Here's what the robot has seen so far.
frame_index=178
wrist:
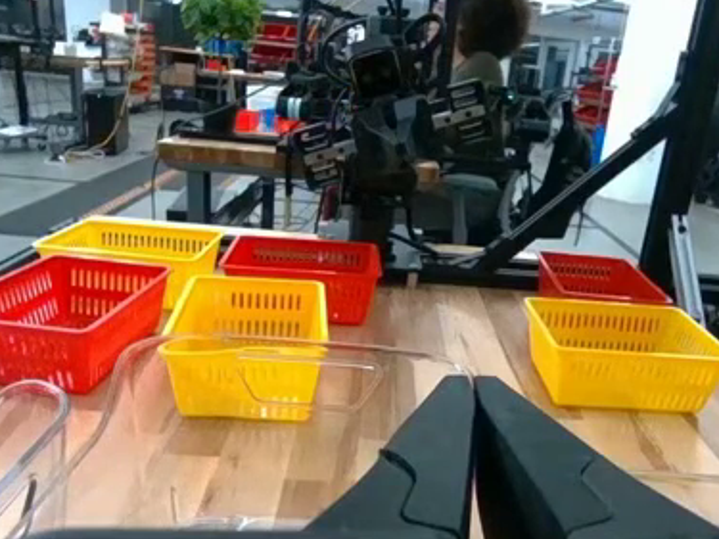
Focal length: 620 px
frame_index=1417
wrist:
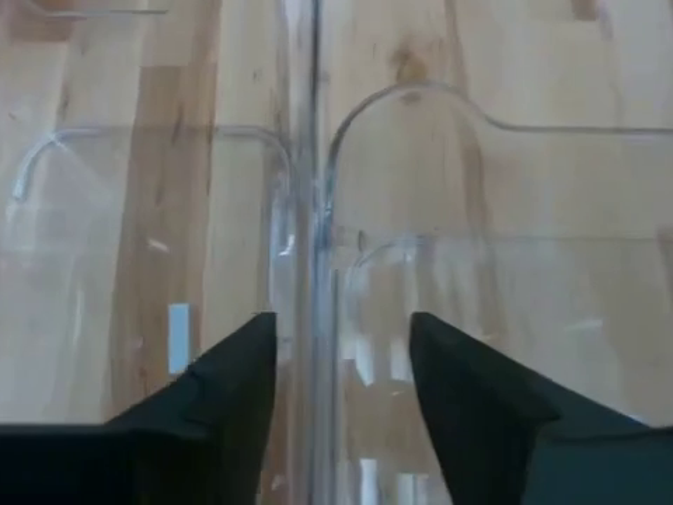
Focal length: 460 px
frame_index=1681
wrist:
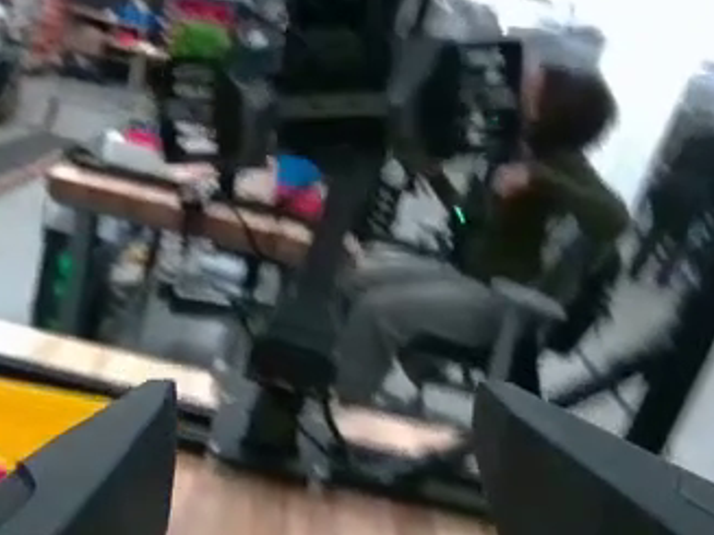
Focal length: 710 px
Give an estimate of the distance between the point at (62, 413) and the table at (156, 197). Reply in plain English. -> Somewhere around 116.7 centimetres.
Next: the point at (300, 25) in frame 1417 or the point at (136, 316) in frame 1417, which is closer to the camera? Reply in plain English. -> The point at (136, 316) in frame 1417 is closer to the camera.
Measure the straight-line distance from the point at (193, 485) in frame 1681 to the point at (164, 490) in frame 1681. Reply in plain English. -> Around 61.5 centimetres, point to point.
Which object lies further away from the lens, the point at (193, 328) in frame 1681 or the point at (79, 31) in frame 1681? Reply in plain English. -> The point at (79, 31) in frame 1681 sits farther back.
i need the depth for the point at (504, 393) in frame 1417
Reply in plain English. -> 6.8 centimetres.
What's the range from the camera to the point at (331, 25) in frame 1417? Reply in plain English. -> About 26.9 centimetres from the camera.
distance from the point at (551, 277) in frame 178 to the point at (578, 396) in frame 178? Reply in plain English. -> Straight line: 18.5 centimetres.
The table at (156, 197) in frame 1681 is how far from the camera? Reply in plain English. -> 170.8 centimetres from the camera.
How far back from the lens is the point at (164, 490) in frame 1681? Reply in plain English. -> Close to 9.4 centimetres.
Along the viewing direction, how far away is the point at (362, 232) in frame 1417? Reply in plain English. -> Roughly 23.3 centimetres.
